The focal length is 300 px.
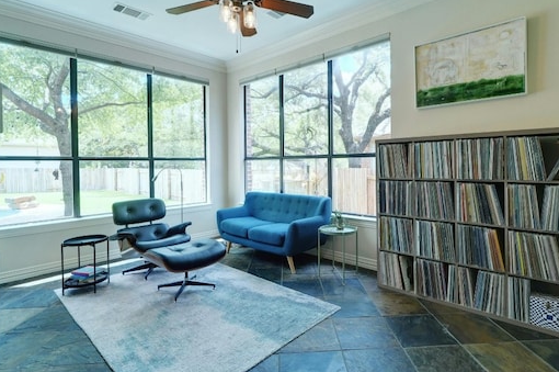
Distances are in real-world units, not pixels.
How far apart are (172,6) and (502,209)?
3812 millimetres

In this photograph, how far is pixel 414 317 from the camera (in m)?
2.41

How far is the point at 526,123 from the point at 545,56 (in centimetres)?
54

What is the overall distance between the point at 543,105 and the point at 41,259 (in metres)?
5.30

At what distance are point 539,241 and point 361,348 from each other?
1.50m

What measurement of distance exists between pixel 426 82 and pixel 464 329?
219cm

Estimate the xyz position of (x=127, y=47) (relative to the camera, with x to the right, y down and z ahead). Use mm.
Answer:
(-2065, -1914, 4202)

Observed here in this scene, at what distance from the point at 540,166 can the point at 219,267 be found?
3376mm

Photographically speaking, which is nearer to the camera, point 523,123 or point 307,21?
point 523,123

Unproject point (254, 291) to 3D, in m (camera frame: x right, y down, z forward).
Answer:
(-0.23, 1.03, 3.06)

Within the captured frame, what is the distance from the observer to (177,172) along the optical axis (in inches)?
192

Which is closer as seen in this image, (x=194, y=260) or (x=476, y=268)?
(x=476, y=268)

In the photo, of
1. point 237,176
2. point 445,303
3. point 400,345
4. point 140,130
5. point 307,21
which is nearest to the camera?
point 400,345

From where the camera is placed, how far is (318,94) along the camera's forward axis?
4.01 metres

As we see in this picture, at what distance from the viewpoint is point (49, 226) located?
3.78 meters

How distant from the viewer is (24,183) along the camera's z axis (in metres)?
3.70

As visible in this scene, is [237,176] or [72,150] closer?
[72,150]

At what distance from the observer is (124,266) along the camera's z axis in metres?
4.00

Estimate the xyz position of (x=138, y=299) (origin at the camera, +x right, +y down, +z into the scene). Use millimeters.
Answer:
(-1300, 1047, 3008)

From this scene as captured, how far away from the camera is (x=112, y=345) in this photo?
2.27 meters

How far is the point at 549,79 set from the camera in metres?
2.14

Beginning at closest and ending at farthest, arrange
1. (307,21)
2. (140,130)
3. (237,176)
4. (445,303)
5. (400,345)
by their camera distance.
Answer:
1. (400,345)
2. (445,303)
3. (307,21)
4. (140,130)
5. (237,176)

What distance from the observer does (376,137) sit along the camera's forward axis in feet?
11.2
